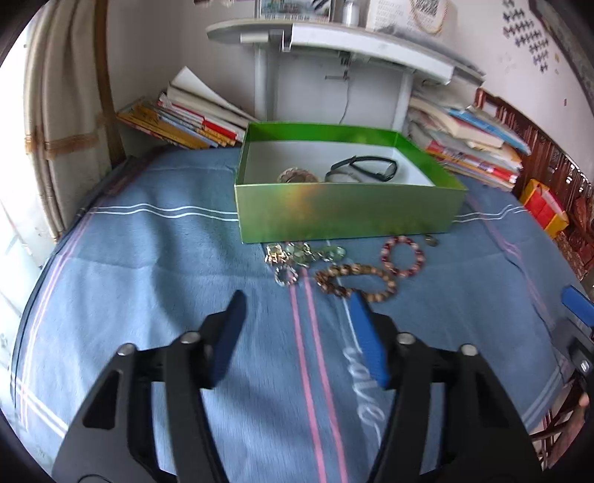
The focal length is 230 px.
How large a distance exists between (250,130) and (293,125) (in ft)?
0.23

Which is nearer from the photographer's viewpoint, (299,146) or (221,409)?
(221,409)

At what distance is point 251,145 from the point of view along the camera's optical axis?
13.61 inches

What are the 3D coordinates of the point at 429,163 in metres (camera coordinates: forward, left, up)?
(0.297, -0.204, 0.111)

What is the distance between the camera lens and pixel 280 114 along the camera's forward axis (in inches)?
20.80

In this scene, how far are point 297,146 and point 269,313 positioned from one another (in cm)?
28.4

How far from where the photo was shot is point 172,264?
21.1cm

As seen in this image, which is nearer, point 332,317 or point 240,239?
point 332,317

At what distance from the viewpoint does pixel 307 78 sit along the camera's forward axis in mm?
465

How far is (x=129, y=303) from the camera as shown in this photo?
170mm

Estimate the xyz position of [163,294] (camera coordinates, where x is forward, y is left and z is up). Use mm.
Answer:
(182, 124, -54)

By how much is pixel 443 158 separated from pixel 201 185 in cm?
49.1

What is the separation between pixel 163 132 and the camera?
1.228ft

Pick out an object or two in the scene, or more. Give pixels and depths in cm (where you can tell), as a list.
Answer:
- brown bead bracelet (358, 282)
- green box (345, 212): 22.5 cm

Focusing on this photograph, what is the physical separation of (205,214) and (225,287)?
0.12 meters

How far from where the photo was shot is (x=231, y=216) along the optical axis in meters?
0.27

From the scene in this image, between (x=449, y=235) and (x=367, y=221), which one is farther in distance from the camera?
(x=449, y=235)

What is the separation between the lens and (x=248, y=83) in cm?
45.5
